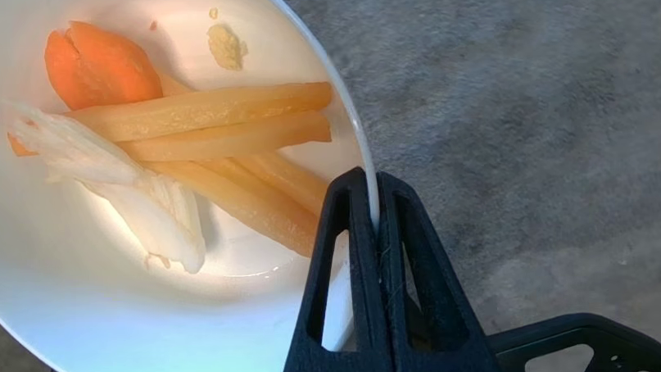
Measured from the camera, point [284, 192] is 5.8 inches away.
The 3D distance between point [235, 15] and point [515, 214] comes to 27.0 inches.
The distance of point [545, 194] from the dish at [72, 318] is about 27.7 inches.
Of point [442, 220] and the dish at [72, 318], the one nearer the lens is the dish at [72, 318].
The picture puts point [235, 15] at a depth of 5.5 inches.
